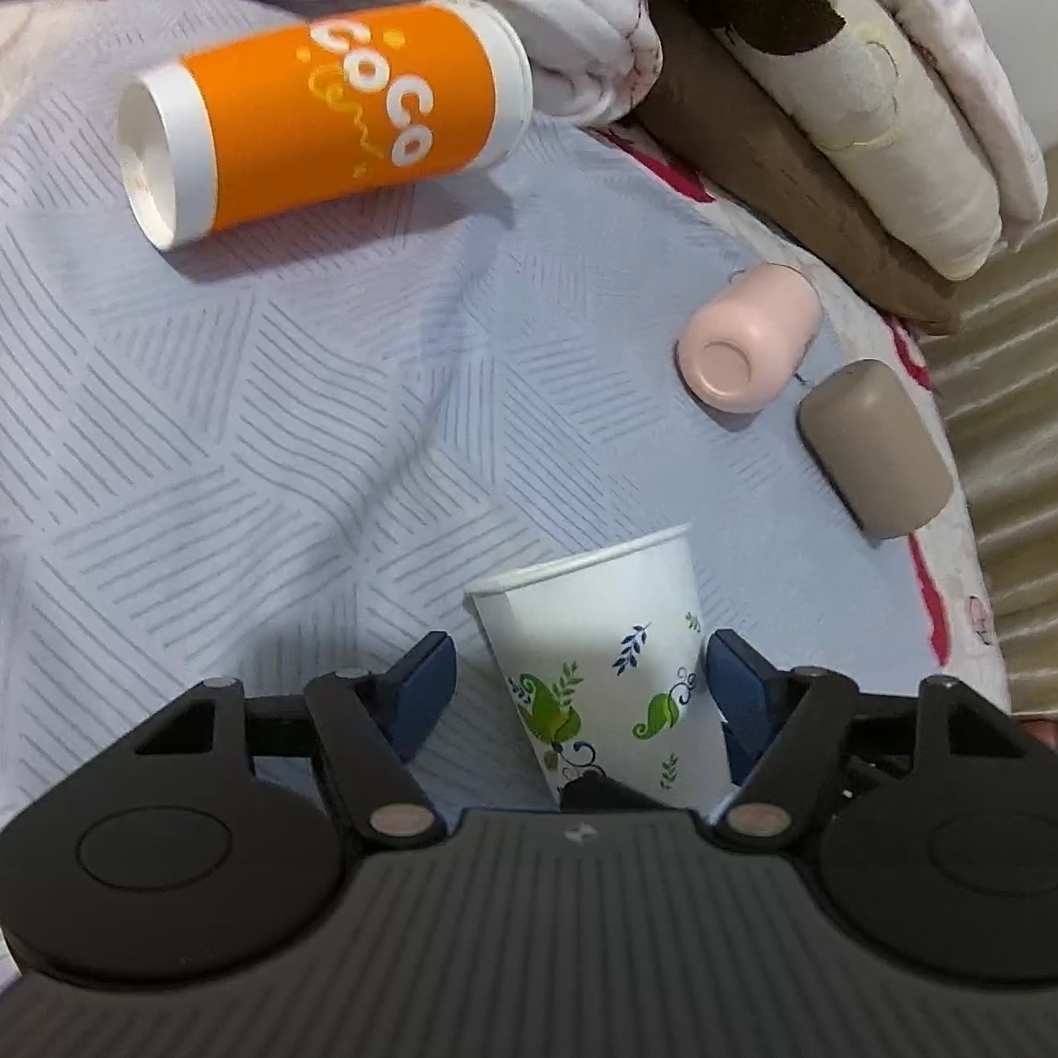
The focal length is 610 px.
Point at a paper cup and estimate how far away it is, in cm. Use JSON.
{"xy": [598, 640], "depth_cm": 13.6}
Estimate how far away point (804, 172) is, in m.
0.499
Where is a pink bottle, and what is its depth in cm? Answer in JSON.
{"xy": [742, 347], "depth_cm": 27.5}
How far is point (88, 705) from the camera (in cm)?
10.2
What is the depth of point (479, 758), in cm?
16.7
